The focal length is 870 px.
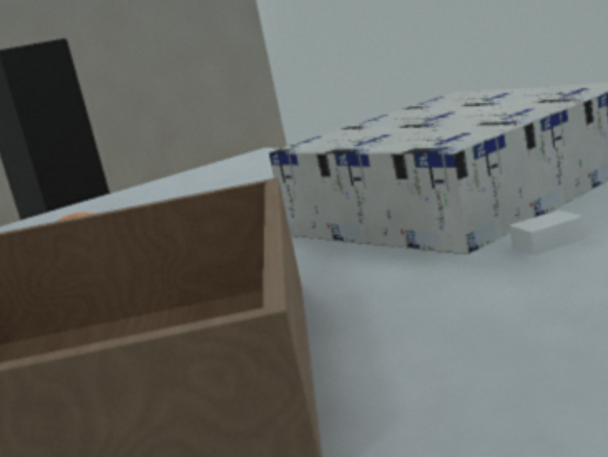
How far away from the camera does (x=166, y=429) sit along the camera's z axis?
11.45 inches

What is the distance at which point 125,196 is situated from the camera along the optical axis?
3.073 feet

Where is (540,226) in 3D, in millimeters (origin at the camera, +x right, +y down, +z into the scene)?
(135, -1, 491)

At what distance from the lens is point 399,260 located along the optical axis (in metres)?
0.532

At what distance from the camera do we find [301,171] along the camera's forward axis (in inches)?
23.91

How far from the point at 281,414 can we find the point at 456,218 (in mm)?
251

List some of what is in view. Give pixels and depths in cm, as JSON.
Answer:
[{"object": "bin", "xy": [82, 406], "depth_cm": 28.8}, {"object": "block", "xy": [547, 231], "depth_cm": 48.8}, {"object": "box", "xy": [459, 167], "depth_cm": 50.2}]

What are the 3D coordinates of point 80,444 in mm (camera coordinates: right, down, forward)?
(-73, 71, 291)

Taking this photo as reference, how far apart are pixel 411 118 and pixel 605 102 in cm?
14.1

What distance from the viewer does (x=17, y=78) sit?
6.565 feet

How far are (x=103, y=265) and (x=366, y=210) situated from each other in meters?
0.168

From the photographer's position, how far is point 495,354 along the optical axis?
0.372 m

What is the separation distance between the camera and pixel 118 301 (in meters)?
0.518

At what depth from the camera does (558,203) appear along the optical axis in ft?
1.874
